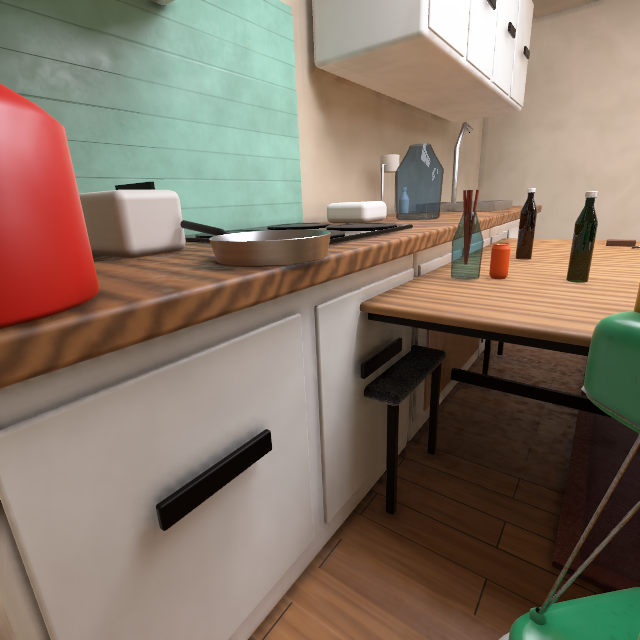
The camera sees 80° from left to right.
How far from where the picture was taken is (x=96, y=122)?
1138 mm

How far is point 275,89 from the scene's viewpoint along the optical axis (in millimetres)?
1687

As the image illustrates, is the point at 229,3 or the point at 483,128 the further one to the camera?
the point at 483,128

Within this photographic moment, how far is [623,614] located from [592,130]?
4.54 m

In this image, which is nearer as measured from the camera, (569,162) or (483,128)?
(569,162)

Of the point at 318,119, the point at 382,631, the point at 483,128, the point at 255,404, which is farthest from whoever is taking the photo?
the point at 483,128

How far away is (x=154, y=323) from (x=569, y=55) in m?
4.98

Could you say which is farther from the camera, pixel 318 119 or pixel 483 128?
pixel 483 128

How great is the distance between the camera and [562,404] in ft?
5.49

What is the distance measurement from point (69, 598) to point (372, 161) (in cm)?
257.9

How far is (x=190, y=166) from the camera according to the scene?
1409 millimetres

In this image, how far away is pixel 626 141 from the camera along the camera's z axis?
3698mm

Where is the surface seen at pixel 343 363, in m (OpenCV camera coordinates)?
(0.066, 0.123, 1.075)

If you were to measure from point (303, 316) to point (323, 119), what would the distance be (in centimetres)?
159.1

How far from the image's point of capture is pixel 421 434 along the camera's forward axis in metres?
1.72

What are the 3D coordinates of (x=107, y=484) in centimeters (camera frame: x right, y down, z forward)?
(-31.7, 24.6, 56.9)

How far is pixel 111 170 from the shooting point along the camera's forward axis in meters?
1.19

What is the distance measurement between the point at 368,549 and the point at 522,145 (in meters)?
4.53

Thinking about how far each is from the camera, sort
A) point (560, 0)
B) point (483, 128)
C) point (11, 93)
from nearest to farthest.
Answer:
point (11, 93) → point (560, 0) → point (483, 128)

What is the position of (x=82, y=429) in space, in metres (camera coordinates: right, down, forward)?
(-0.329, 0.152, 0.528)

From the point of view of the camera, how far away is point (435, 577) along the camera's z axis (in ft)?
3.53

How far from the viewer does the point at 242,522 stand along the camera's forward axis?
82.7cm

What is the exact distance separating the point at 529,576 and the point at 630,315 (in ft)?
3.07
